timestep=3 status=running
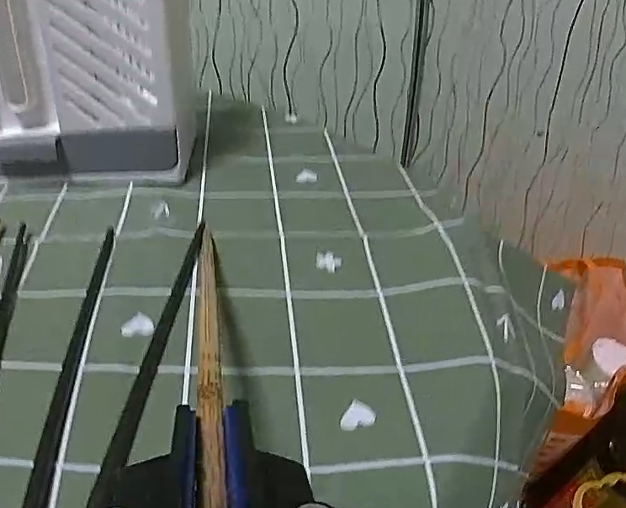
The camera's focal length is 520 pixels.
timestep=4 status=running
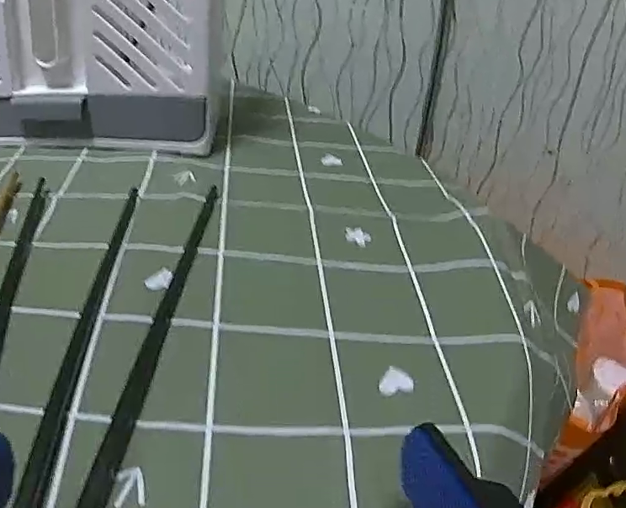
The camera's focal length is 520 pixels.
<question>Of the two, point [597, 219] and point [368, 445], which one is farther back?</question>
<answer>point [597, 219]</answer>
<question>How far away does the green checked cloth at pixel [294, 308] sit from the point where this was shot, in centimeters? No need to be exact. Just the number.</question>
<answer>23</answer>
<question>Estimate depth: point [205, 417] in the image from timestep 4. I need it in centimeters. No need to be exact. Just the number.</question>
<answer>17</answer>
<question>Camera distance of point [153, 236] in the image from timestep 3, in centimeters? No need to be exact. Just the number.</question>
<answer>29</answer>
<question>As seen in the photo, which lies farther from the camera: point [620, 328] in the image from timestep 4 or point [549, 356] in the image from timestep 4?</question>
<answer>point [620, 328] in the image from timestep 4</answer>
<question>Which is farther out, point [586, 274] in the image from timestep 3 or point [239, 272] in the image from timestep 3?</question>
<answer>point [586, 274] in the image from timestep 3</answer>
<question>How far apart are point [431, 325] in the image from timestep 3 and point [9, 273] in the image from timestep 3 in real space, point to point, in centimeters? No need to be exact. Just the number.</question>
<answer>22</answer>
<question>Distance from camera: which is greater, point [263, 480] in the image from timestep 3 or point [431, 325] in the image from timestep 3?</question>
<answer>point [431, 325] in the image from timestep 3</answer>
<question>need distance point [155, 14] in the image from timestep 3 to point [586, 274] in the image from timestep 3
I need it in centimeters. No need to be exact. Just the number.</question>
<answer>60</answer>
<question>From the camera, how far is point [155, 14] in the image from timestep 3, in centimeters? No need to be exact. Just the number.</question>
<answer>27</answer>
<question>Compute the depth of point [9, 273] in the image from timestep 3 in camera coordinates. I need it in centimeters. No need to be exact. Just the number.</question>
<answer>25</answer>
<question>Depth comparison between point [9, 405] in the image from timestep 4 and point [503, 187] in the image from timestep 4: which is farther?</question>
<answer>point [503, 187] in the image from timestep 4</answer>
